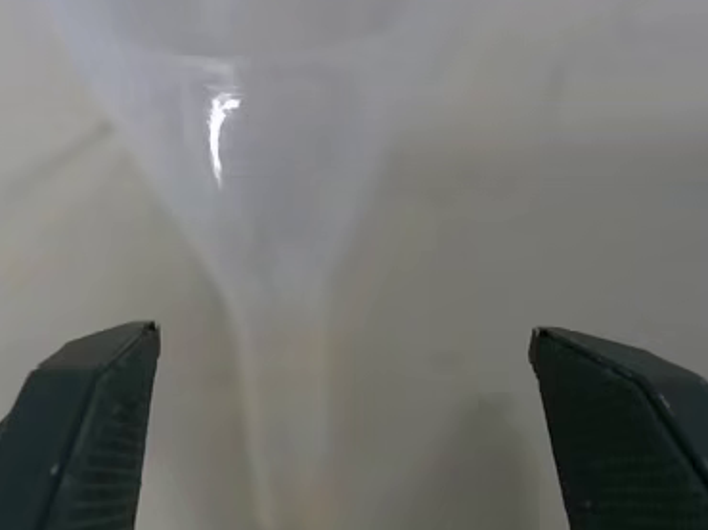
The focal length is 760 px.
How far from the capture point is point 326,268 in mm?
110

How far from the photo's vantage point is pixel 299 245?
0.111 m

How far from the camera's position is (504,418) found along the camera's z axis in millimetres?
101

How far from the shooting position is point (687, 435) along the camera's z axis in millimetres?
69

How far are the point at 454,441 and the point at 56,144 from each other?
84 mm

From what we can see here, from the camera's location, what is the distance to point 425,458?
9.9cm

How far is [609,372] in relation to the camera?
8.1 cm

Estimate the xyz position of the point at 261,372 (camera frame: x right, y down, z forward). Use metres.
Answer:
(-0.013, 0.015, 0.105)

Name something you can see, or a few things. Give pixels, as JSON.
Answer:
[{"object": "funnel", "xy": [240, 129]}]

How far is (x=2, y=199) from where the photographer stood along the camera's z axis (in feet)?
0.418

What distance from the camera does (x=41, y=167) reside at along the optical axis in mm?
128

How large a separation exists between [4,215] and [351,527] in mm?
79

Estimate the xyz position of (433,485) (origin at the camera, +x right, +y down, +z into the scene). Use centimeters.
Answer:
(1.0, 2.9, 9.7)
